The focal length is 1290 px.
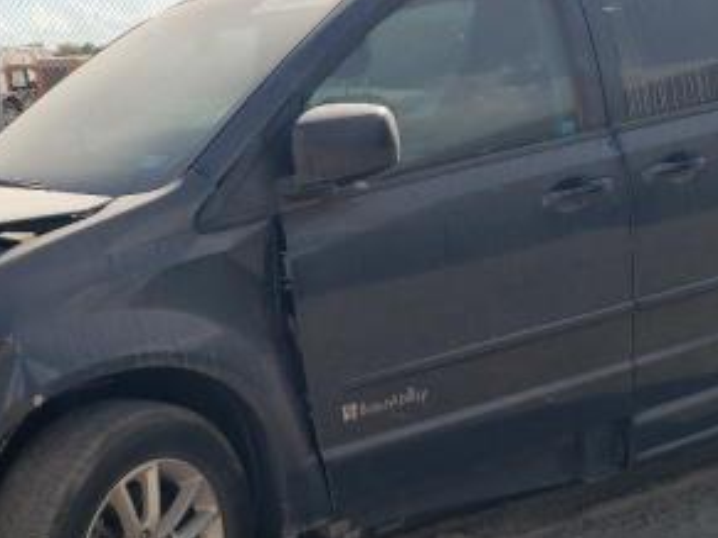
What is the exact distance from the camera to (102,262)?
3.17 metres

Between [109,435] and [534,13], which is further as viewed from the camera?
[534,13]

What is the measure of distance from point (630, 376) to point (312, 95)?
1397 mm

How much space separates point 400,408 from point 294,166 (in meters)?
0.75

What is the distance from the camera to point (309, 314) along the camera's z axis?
342 centimetres

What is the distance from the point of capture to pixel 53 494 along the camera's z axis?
9.76 feet

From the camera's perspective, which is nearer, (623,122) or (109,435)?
(109,435)

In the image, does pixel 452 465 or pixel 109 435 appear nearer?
pixel 109 435

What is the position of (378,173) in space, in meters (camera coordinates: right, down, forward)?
(0.05, -0.26, 3.54)

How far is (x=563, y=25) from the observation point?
403 centimetres

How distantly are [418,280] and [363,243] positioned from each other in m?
0.20

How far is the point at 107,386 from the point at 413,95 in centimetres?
125

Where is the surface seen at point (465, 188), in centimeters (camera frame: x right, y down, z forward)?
(31, -23, 372)

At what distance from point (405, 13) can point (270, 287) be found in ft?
3.10

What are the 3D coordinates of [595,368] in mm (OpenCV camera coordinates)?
(737, 312, 4004)

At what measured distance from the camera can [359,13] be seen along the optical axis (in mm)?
3682

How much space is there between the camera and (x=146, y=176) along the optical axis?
11.4ft

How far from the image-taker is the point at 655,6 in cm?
425

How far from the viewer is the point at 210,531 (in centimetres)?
329

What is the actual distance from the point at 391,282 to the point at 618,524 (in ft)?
4.47

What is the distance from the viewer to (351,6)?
3696 mm
